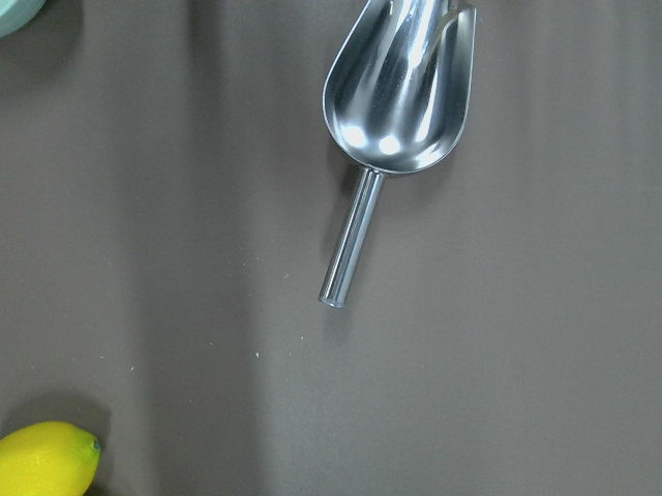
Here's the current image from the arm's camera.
The surface at (x=401, y=37) has a depth from the camera of 13.2 inches.
From the lens, the surface at (x=89, y=223) is about 14.3 inches away.
By my estimate, the surface at (x=248, y=67) is 14.0 inches from the camera.
From where the picture was taken, the surface at (x=157, y=267) is about 14.4 inches away.
The range from the camera to the surface at (x=30, y=240) is 14.3 inches.
The depth of the surface at (x=550, y=69) is 14.1 inches.
By my estimate, the surface at (x=30, y=185) is 14.2 inches from the camera.
As the crow flies, the surface at (x=89, y=223) to the surface at (x=401, y=37) is 10.5 inches.
